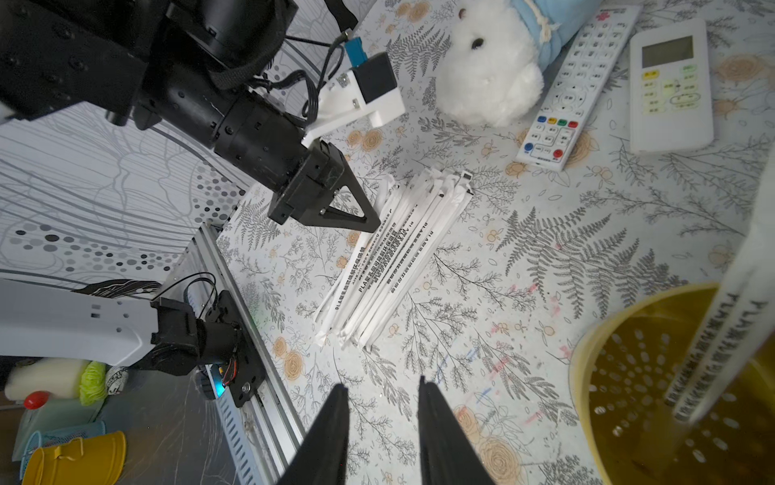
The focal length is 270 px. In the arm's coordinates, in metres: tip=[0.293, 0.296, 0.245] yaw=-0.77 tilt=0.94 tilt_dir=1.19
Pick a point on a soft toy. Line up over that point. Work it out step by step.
Soft toy: pixel (510, 36)
Where the gripper would land: (487, 373)
Error right in the picture ≈ 0.075 m
Error up in the picture ≈ 0.292 m
Picture right, in the arm's axes = (cos(yaw), sin(yaw)) = (cos(-0.77), sin(-0.77)) = (0.718, -0.696)
Picture up, in the arm's axes = (-sin(yaw), cos(yaw)) = (0.696, 0.718)
Move = error right · picture right + error up · picture up = 0.075 · (0.718, -0.696) + 0.292 · (0.696, 0.718) = (0.257, 0.157) m
New position = tip + move = (0.293, 0.296) + (0.257, 0.157) = (0.550, 0.453) m
Length of the move = √(0.257² + 0.157²) = 0.301 m
Already lined up (within 0.02 m)? 0.301 ≥ 0.02, so no
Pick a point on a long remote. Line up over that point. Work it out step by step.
Long remote: pixel (601, 39)
Where the gripper would land: (487, 373)
Error right in the picture ≈ 0.164 m
Error up in the picture ≈ 0.311 m
Picture right, in the arm's axes = (cos(yaw), sin(yaw)) = (cos(-0.77), sin(-0.77)) = (0.718, -0.696)
Picture up, in the arm's axes = (-sin(yaw), cos(yaw)) = (0.696, 0.718)
Move = error right · picture right + error up · picture up = 0.164 · (0.718, -0.696) + 0.311 · (0.696, 0.718) = (0.334, 0.109) m
New position = tip + move = (0.293, 0.296) + (0.334, 0.109) = (0.627, 0.405) m
Length of the move = √(0.334² + 0.109²) = 0.351 m
Already lined up (within 0.02 m)? 0.351 ≥ 0.02, so no
